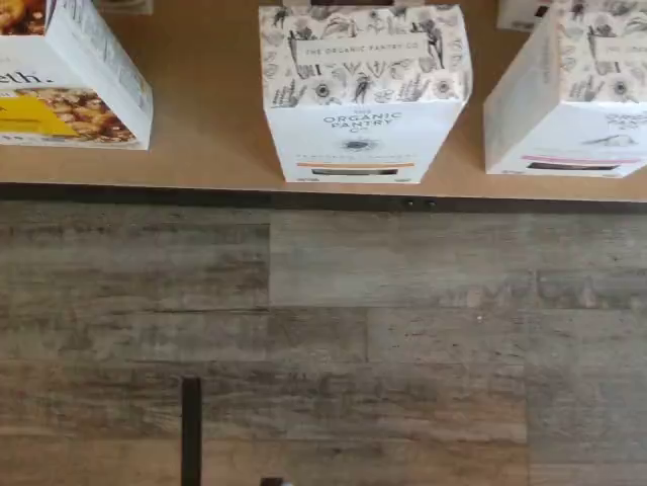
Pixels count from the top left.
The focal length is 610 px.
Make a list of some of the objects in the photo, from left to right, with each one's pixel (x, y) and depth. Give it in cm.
- white patterned cardboard box: [66, 79]; 39.5 cm
- white patterned cardboard box: [352, 94]; 36.0 cm
- white patterned cardboard box: [572, 101]; 36.4 cm

